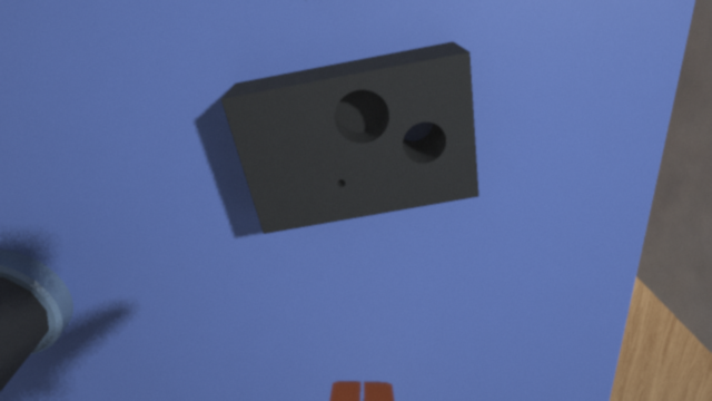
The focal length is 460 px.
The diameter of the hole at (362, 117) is 3.2 centimeters.
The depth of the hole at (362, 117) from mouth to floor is 2.0 centimeters.
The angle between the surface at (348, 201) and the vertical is 90 deg.
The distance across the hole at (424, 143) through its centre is 2.6 centimeters.
